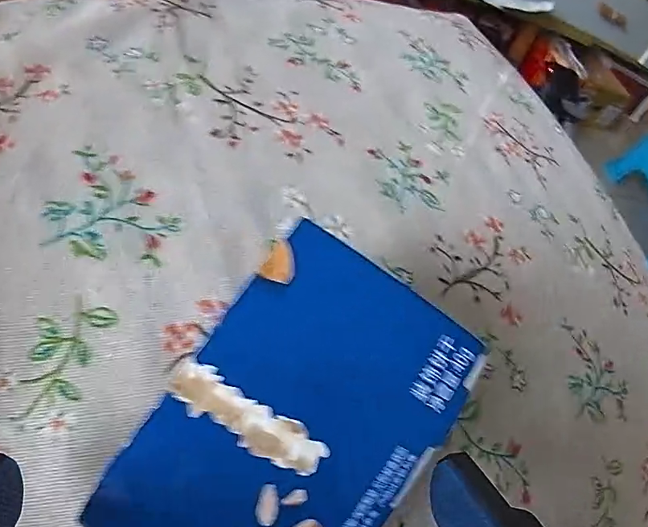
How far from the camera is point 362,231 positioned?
178 millimetres

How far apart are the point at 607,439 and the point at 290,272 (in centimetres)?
16.1

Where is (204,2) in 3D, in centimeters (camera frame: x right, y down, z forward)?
(-5.5, -13.5, 22.5)

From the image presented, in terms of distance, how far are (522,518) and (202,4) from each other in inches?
9.81

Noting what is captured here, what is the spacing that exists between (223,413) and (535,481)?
120 millimetres

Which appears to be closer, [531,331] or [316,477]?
[316,477]

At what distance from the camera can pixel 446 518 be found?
3.79 inches

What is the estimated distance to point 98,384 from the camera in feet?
0.385

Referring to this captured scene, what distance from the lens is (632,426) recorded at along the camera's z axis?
0.595 ft

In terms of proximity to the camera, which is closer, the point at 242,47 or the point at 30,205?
the point at 30,205

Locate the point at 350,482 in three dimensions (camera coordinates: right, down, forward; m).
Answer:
(0.006, 0.043, 0.092)

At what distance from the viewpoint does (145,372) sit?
0.408 ft

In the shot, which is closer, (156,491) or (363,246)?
(156,491)

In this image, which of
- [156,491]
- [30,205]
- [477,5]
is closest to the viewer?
[156,491]

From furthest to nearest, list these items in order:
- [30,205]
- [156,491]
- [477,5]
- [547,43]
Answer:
[547,43]
[477,5]
[30,205]
[156,491]

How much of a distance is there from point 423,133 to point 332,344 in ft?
0.512

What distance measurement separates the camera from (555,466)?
0.513ft

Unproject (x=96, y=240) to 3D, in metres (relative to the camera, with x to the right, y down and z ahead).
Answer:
(-0.068, -0.008, 0.139)

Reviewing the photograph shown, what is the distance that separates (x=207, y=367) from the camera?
0.093 metres

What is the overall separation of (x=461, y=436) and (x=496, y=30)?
905mm

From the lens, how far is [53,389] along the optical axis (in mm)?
112

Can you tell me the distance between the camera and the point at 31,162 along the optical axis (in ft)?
0.474

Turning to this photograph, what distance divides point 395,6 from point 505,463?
0.276m
